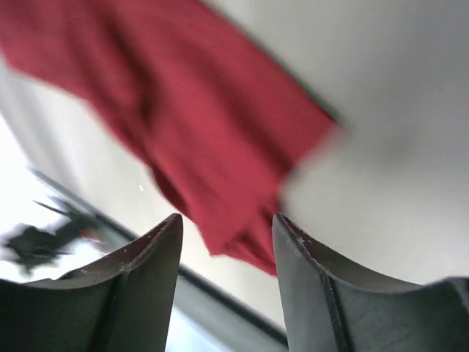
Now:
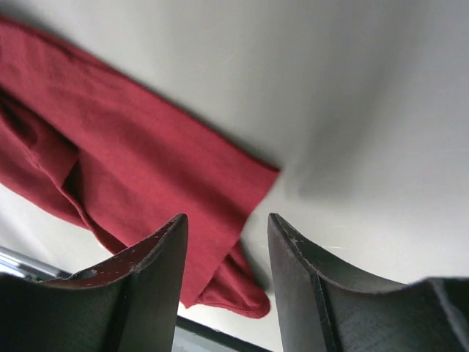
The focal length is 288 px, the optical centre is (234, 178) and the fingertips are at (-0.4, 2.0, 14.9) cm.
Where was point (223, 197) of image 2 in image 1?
[273, 143]
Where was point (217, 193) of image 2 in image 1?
[268, 138]
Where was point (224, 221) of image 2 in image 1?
[268, 168]
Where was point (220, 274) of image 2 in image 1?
[251, 225]
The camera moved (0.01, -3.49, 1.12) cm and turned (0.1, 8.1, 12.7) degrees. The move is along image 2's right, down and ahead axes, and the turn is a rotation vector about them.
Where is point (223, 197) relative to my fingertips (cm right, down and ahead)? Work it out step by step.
In image 1: (273, 143)
Lens distortion: small
Corrected for the turn = (273, 143) rotated by (-0.1, -8.1, -12.7) degrees = (224, 141)
Disparity in y = 141 - 197 = -56 px
Pixels from centre = 141 - 178 = -37 px
Depth = (focal length × move down - pixels from centre × move ahead) / disparity = (288 × (-3.49) - (-37) × 1.12) / (-56) = (-1005.12 - (-41.44)) / (-56) = -963.68 / (-56) = 17.2 cm
Right of the camera = (x - centre x) × depth / focal length = (223 - 234) × 17.2 / 288 = -0.7 cm
Down from the camera = (y - centre y) × depth / focal length = (197 - 178) × 17.2 / 288 = 1.1 cm
From the fingertips = (right, down, depth) - fingertips = (-0.7, 1.1, 17.2) - (-0.4, 2.0, 14.9) = (-0.3, -0.9, 2.3) cm
If I closed now, would that point be between the fingertips? no
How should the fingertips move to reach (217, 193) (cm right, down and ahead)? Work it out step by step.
In image 1: (268, 138)
Lens distortion: small
Corrected for the turn = (268, 138) rotated by (-0.1, -8.1, -12.7) degrees = (218, 137)
Disparity in y = 137 - 193 = -56 px
Pixels from centre = 137 - 178 = -41 px
Depth = (focal length × move down - pixels from centre × move ahead) / disparity = (288 × (-3.49) - (-41) × 1.12) / (-56) = (-1005.12 - (-45.92)) / (-56) = -959.2 / (-56) = 17.1 cm
Right of the camera = (x - centre x) × depth / focal length = (217 - 234) × 17.1 / 288 = -1.0 cm
Down from the camera = (y - centre y) × depth / focal length = (193 - 178) × 17.1 / 288 = 0.9 cm
From the fingertips = (right, down, depth) - fingertips = (-1.0, 0.9, 17.1) - (-0.4, 2.0, 14.9) = (-0.6, -1.1, 2.2) cm
If I closed now, would that point be between the fingertips? no
